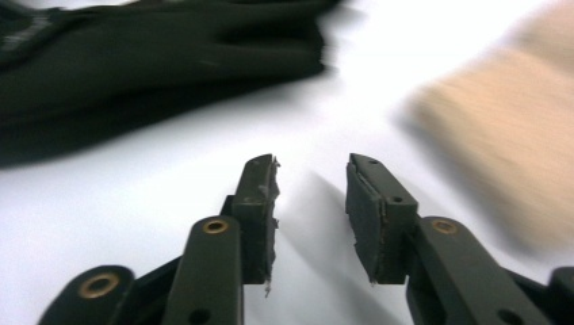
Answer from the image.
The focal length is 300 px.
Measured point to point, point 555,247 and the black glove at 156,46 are 17.6 centimetres apart.
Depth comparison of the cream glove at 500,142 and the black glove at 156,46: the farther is the black glove.
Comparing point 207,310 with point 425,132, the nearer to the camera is point 207,310.
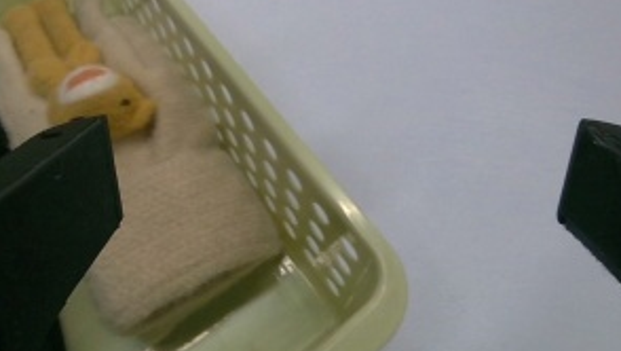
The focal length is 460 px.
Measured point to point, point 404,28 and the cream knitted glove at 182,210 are 18.8 centimetres apart.
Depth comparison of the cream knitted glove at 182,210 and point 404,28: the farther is point 404,28.
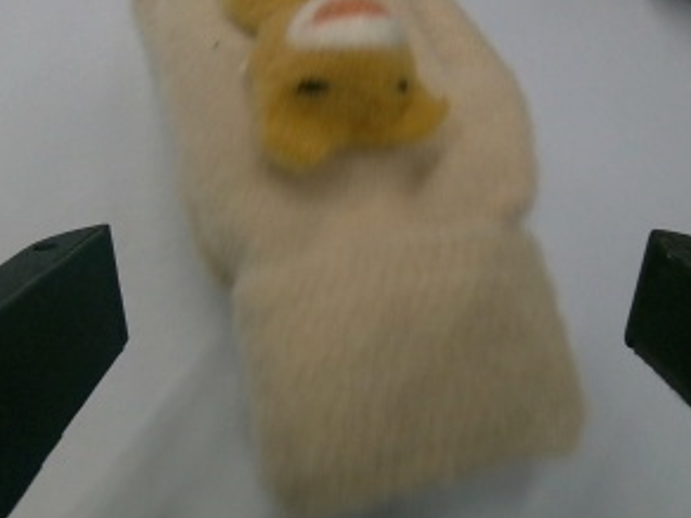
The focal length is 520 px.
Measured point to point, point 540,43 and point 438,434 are 15.2 centimetres apart.
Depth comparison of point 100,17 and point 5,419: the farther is point 100,17.
